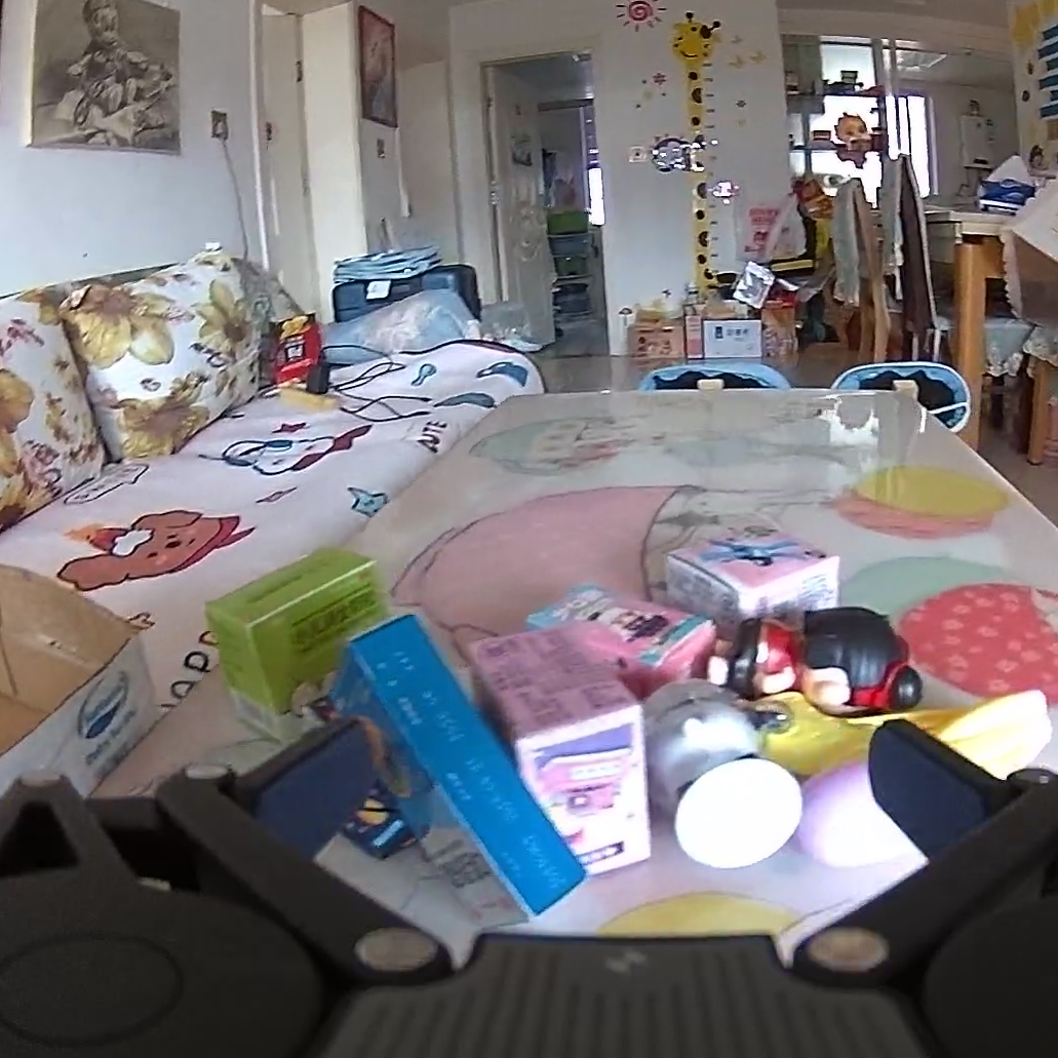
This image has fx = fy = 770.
<question>closer to camera: the pink carton located at (563, 704) or the cardboard box located at (283, 630)?
[A] the cardboard box [B] the pink carton</question>
<answer>[B] the pink carton</answer>
<question>What size is the pink carton located at (563, 704) along its longest edge?
[A] 25 mm [B] 13 mm [C] 89 mm [D] 47 mm</question>
<answer>[C] 89 mm</answer>
<question>check: width of the pink carton located at (563, 704) < 20 mm?
[A] No [B] Yes</question>
<answer>[A] No</answer>
<question>Need depth of the blue carton located at (477, 824) from the camera.
[A] 53 mm [B] 391 mm [C] 200 mm [D] 103 mm</question>
<answer>[C] 200 mm</answer>
